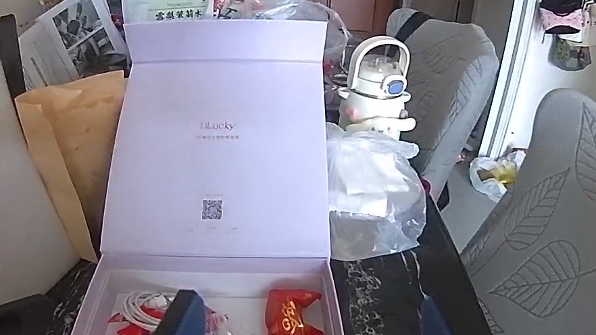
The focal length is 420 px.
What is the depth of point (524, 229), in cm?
51.0
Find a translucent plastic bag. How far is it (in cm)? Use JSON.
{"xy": [376, 191], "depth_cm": 41.4}
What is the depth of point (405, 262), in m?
0.469
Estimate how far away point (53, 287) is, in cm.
38.7
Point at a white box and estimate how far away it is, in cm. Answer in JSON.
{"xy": [221, 118], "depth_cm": 42.2}
